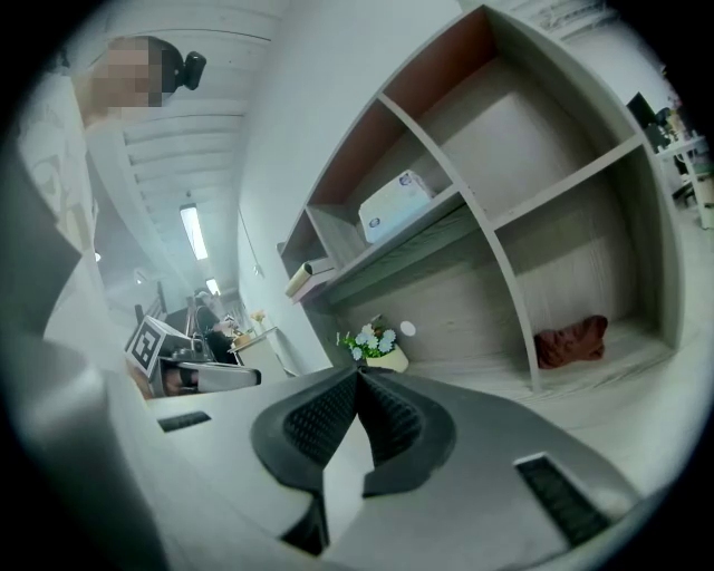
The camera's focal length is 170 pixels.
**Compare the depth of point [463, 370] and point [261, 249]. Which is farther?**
point [261, 249]

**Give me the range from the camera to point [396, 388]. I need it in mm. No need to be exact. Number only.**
71

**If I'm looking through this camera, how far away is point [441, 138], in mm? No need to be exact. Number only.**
266

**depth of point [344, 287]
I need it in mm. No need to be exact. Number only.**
618

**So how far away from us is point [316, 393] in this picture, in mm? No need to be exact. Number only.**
64

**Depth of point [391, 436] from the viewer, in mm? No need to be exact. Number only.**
63

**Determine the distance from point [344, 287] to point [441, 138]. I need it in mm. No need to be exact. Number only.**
524

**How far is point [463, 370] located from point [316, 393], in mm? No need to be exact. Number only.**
412

